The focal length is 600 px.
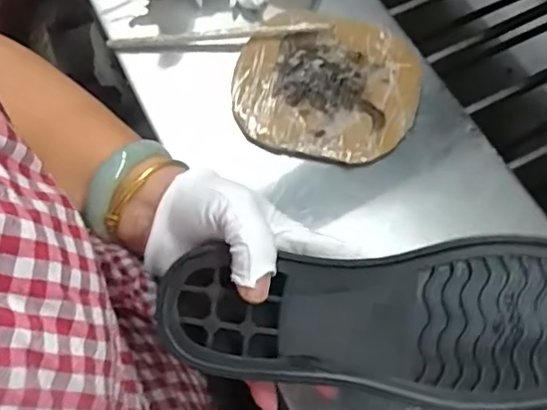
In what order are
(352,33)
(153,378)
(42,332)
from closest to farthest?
(42,332) → (153,378) → (352,33)

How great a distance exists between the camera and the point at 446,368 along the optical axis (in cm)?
31.5

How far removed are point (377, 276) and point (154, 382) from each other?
0.723 feet

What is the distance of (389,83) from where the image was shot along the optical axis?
507 mm

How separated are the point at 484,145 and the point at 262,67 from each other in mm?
197

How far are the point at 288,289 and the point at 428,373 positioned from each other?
84 millimetres

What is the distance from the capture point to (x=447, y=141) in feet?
1.703

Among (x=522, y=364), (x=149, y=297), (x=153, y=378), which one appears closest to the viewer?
(x=522, y=364)

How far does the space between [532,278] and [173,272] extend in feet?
0.606

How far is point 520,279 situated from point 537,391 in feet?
0.184

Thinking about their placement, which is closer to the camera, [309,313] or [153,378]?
[309,313]

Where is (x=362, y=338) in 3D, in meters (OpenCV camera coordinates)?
(0.046, 0.069, 0.316)

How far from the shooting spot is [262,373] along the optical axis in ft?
1.028

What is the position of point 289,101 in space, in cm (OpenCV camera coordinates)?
(1.3, -8.7, 50.1)

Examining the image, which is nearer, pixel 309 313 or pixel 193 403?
pixel 309 313

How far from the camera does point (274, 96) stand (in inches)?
19.75

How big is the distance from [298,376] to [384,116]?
0.254 metres

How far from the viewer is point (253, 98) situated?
1.638 ft

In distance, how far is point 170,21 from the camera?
0.555 metres

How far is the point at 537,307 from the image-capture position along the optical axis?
0.310 m

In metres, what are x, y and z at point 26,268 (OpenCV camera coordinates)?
(-0.109, 0.028, 0.266)

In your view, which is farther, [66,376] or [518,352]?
[518,352]

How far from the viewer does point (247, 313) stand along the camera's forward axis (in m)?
0.320
